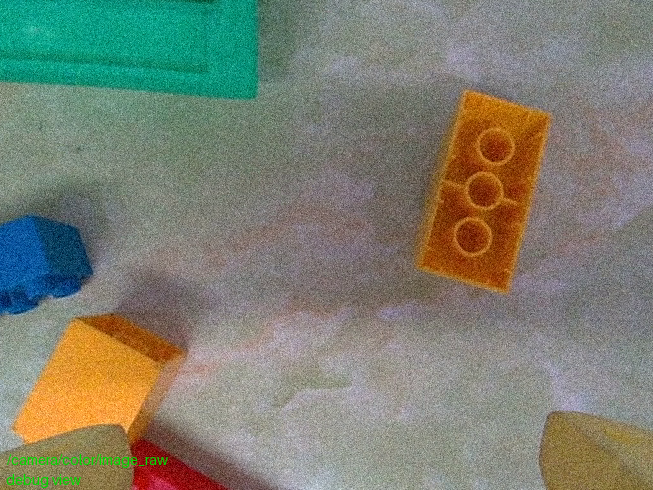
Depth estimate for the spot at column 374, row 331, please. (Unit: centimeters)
18.5
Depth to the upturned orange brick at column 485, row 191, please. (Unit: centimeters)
17.3
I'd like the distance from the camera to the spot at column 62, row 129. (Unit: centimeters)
18.8
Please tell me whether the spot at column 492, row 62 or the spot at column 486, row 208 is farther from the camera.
spot at column 492, row 62
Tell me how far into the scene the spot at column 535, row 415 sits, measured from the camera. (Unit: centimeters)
18.5
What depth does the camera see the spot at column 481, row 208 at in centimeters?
16.8
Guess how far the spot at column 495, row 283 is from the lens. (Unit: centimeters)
16.7
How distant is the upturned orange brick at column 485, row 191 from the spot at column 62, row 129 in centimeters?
15.8
